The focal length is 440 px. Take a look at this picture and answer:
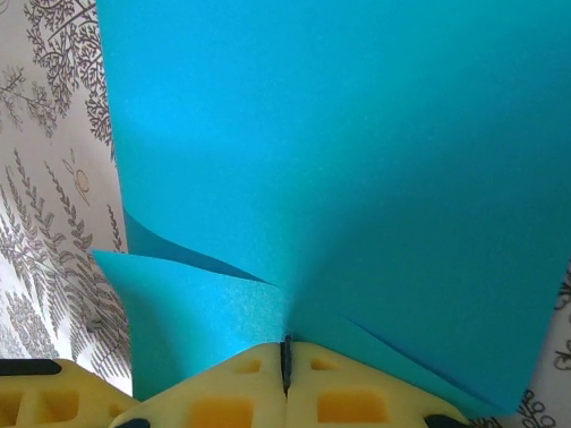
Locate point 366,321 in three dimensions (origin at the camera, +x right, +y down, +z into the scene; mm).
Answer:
(14, 19, 79)

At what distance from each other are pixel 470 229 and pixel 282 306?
4.4 centimetres

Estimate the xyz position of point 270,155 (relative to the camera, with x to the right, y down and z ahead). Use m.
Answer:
(-0.003, -0.011, 0.083)

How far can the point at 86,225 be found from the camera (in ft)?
0.49

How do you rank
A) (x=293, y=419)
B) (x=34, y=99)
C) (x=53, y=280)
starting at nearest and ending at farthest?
1. (x=293, y=419)
2. (x=34, y=99)
3. (x=53, y=280)

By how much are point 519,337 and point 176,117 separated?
0.255 ft

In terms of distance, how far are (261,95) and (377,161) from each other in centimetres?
2.6

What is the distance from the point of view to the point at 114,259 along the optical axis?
5.32 inches

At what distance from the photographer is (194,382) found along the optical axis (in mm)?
74

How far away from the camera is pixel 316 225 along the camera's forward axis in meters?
0.08

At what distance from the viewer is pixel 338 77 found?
0.07 meters

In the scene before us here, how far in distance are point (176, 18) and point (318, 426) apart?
7.8cm

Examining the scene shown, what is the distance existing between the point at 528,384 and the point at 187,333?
85 millimetres

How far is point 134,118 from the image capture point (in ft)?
0.36

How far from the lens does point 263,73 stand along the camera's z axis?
0.255 feet

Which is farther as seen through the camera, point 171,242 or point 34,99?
point 34,99

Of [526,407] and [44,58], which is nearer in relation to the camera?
[526,407]

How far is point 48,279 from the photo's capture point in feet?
0.64

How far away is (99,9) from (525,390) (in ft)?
0.38

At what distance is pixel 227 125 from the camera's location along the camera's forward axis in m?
0.09

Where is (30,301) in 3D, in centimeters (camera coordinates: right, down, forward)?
(-13.1, 4.5, 22.5)

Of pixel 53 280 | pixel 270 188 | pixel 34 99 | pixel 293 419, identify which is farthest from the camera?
pixel 53 280

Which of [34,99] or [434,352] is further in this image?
[34,99]
